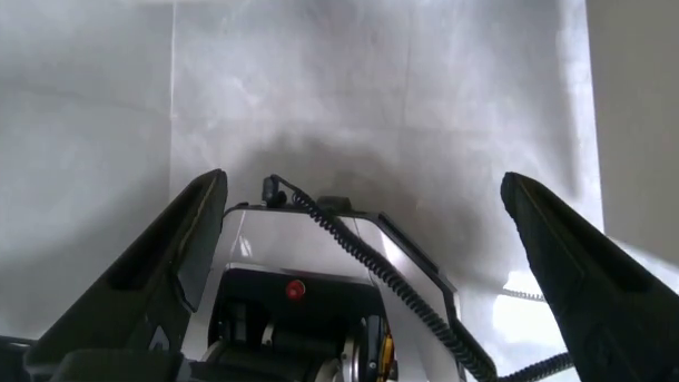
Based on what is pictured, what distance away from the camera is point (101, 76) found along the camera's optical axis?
68.8 cm

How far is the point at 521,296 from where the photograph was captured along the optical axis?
71.0 cm

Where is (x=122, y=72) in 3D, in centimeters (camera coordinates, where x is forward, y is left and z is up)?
(73.2, 43.8, 23.9)

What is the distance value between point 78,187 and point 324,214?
1.633 feet

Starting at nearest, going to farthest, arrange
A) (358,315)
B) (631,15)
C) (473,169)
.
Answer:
1. (631,15)
2. (358,315)
3. (473,169)

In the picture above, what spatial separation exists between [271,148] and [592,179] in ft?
2.094

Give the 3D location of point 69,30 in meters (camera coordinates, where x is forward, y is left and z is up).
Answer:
(0.617, 0.461, 0.274)

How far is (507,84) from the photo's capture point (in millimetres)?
670

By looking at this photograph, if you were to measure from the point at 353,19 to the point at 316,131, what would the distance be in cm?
24.1

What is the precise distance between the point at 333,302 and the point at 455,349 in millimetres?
181

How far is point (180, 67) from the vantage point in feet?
2.853

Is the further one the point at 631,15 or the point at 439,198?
the point at 439,198

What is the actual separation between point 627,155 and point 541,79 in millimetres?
261

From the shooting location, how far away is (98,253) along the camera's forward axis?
0.743 m

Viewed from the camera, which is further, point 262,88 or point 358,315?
point 262,88

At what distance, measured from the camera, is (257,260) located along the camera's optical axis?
565 mm

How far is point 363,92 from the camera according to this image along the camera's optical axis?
0.755 m

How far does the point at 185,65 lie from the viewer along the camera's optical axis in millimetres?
867

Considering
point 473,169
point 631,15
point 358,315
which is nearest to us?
point 631,15

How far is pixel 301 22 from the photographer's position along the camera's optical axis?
775 millimetres

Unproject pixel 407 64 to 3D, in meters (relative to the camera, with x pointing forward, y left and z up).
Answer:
(0.721, -0.135, 0.252)

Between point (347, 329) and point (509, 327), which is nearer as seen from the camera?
point (347, 329)

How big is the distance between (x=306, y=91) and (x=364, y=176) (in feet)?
0.731
